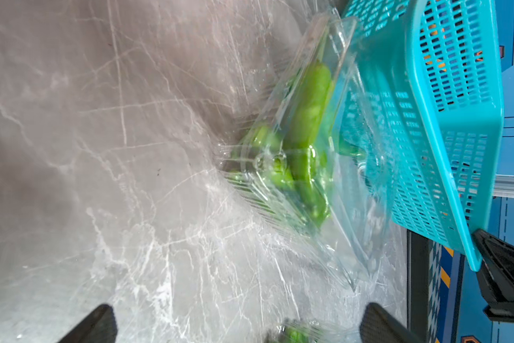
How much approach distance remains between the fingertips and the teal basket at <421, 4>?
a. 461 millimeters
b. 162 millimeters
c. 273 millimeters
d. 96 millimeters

b.

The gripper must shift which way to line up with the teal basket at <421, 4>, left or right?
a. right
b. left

a.

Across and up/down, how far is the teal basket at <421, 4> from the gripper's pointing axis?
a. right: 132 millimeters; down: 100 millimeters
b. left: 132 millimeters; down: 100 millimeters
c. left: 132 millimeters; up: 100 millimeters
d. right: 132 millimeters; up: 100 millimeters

d.

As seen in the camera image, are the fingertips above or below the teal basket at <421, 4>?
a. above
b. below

b.

